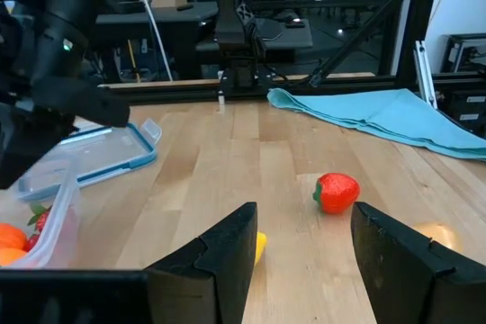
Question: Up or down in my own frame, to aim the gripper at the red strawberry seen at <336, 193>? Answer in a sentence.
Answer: In the tool frame, pointing straight at the red strawberry seen at <336, 193> requires the gripper to move down.

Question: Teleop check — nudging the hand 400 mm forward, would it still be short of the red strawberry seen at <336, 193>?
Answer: no

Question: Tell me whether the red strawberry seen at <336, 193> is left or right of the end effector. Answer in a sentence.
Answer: To center on the red strawberry seen at <336, 193>, the arm must translate right.

